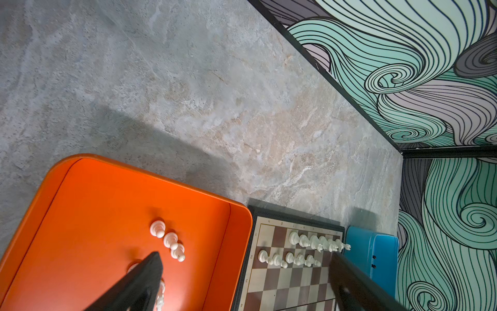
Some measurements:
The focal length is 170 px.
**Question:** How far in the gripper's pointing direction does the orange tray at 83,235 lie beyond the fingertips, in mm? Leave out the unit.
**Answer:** 60

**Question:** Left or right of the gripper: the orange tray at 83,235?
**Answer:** left

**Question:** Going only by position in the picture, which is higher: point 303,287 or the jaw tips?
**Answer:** the jaw tips

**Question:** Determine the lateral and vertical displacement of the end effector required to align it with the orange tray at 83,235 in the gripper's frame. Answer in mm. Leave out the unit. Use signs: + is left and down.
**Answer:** 154, 48

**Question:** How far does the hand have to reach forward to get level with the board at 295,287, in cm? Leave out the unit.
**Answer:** 12.4

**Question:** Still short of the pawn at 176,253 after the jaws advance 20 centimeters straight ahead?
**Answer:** no

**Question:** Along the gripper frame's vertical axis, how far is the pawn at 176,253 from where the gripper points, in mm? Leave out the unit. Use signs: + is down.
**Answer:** 94

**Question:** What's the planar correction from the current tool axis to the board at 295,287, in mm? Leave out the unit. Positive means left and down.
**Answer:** -95, 248

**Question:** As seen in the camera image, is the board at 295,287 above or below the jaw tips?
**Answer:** below

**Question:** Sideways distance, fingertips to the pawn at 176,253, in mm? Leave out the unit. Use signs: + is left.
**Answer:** 78

